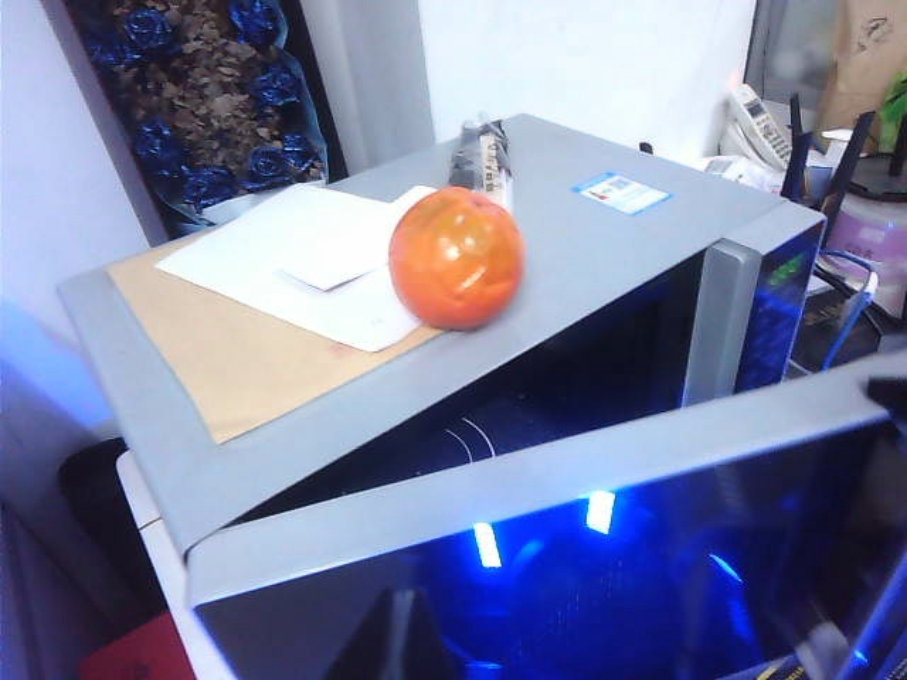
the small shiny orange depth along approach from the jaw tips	25 centimeters
